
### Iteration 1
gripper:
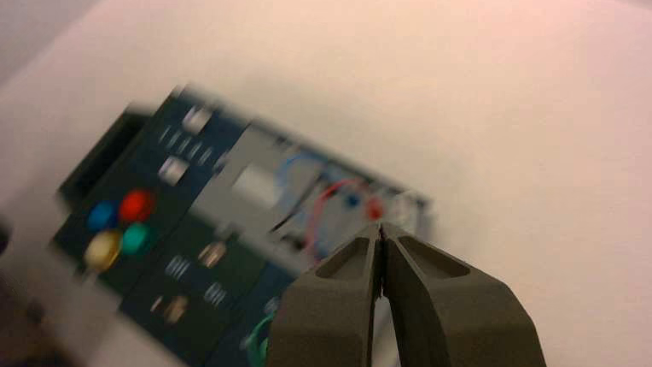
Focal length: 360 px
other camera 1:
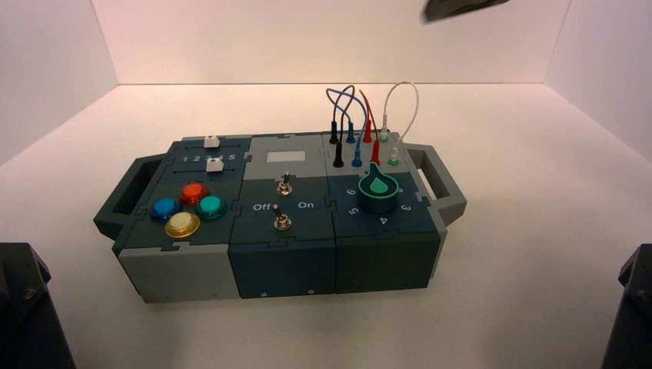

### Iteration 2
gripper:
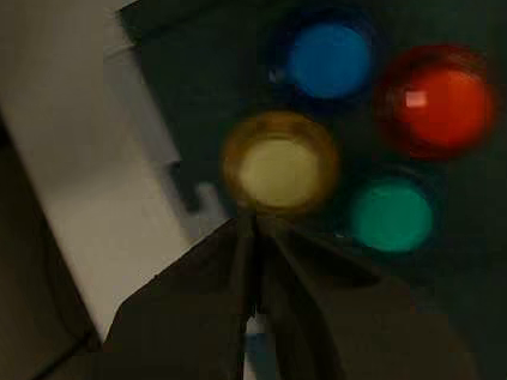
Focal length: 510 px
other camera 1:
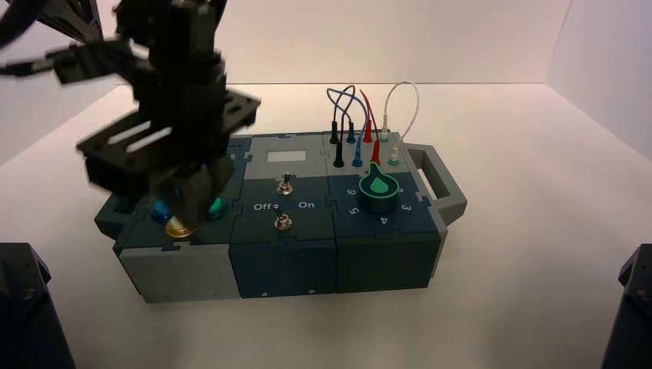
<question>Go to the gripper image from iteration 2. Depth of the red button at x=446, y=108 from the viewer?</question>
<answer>13.4 cm.</answer>
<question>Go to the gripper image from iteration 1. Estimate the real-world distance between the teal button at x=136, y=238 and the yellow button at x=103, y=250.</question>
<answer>3.4 cm.</answer>
